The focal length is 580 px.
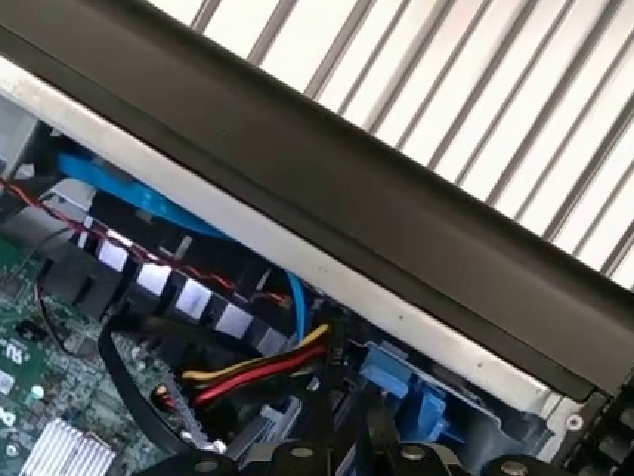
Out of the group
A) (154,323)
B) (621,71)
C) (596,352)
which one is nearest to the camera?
(596,352)

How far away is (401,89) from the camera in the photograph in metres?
0.35

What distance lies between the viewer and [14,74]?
18.0cm

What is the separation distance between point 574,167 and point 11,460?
385 millimetres

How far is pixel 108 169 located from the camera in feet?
0.62

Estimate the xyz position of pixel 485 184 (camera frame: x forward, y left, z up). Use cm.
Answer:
(35.0, -10.0, 3.2)

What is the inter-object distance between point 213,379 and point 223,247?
94 mm

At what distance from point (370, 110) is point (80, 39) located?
20.1 centimetres

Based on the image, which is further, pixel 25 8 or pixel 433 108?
pixel 433 108

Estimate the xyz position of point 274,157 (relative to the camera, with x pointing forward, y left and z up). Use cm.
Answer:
(17.7, 1.3, 2.4)

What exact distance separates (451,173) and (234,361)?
0.576 ft

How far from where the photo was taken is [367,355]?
0.20 m

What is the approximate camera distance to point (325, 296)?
7.24 inches

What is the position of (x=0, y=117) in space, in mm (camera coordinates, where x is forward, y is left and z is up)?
(252, 139, 53)

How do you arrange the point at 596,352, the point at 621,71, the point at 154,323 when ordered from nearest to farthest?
the point at 596,352
the point at 154,323
the point at 621,71

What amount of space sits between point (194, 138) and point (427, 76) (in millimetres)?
206

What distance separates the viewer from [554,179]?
34.7 cm

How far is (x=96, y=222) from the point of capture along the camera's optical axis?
0.828 feet

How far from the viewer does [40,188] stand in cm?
22.3

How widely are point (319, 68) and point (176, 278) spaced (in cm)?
16.5

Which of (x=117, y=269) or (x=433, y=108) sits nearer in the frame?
(x=117, y=269)

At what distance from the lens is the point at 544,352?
0.18 m

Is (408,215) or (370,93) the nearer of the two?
(408,215)
